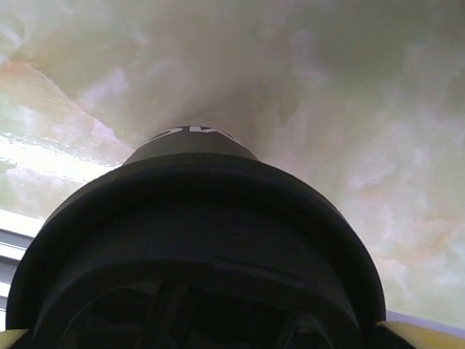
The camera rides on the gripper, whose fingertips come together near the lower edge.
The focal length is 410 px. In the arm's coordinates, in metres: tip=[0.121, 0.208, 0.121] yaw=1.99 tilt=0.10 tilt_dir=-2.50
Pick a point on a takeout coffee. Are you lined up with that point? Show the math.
Takeout coffee: at (193, 247)
Where the gripper would land: (203, 345)
Error right in the picture ≈ -0.001 m
Error up in the picture ≈ 0.028 m
Picture right, in the arm's axes = (cos(yaw), sin(yaw)) = (cos(1.99), sin(1.99)) = (-0.407, 0.913)
Picture up, in the arm's axes = (-sin(yaw), cos(yaw)) = (-0.913, -0.407)
Move = error right · picture right + error up · picture up = -0.001 · (-0.407, 0.913) + 0.028 · (-0.913, -0.407) = (-0.025, -0.012) m
Target = tip + move = (0.121, 0.208) + (-0.025, -0.012) = (0.096, 0.196) m
Length of the move = √((-0.025)² + (-0.012)²) = 0.028 m
Lined up (within 0.02 m)? 0.028 ≥ 0.02, so no
